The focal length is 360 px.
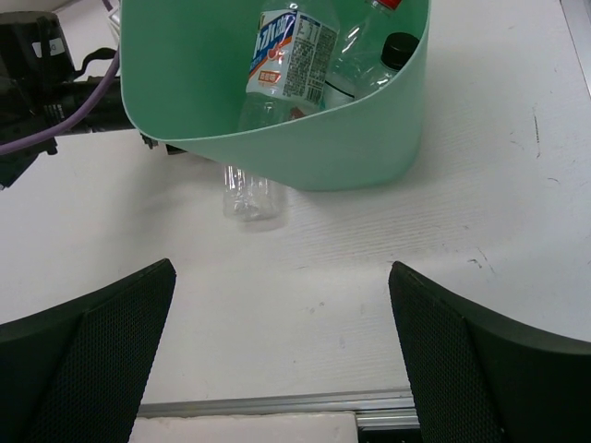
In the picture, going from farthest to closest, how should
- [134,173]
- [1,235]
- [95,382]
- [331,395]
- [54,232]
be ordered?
[1,235], [54,232], [134,173], [331,395], [95,382]

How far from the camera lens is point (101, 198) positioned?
585mm

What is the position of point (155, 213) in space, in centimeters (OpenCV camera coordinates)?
(-21.2, -2.0, 54.5)

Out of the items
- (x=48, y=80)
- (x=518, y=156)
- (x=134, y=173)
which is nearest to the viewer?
(x=48, y=80)

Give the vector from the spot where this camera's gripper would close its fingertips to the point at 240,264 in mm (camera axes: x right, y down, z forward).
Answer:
(-69, 34, 341)

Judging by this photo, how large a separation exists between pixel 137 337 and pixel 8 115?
1.112 feet

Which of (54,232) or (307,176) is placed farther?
(54,232)

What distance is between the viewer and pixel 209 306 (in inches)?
19.79

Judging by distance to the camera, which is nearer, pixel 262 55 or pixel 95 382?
pixel 95 382

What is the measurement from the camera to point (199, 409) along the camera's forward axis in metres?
0.496

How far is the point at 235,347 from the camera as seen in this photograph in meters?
0.485

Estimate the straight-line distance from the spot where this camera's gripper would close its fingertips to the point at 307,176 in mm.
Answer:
211

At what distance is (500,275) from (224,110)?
33.5cm

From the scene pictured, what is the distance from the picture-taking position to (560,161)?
374mm

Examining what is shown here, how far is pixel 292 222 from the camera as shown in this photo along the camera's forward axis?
1.542 feet

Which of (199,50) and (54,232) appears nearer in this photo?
(199,50)

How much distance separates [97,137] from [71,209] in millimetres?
131

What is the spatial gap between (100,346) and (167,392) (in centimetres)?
48.7

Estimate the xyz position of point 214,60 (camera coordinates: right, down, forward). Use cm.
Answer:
(-7.6, -15.7, 33.9)

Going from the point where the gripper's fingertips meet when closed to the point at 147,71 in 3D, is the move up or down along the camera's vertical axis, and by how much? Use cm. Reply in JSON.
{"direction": "up", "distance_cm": 13.6}

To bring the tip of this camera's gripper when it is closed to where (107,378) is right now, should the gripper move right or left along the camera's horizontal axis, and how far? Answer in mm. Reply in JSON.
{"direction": "left", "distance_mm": 45}

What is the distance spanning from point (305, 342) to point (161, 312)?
341 mm

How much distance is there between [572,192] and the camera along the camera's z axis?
0.368 m

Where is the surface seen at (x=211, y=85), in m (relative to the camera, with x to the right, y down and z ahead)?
(-0.079, -0.134, 0.340)

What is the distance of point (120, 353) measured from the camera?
0.346ft

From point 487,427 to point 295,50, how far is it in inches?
12.19

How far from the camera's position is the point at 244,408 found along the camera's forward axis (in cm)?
47.3
